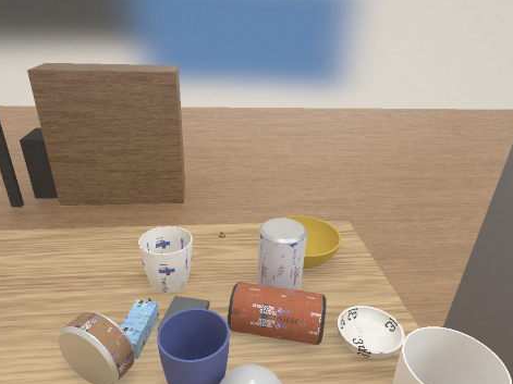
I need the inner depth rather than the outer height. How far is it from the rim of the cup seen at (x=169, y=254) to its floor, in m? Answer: 0.071 m
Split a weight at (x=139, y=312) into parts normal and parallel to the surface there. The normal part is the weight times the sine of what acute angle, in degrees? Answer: 90°
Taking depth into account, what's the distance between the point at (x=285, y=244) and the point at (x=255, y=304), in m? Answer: 0.087 m
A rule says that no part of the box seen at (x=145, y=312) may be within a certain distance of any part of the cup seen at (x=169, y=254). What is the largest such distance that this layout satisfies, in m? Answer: 0.043 m
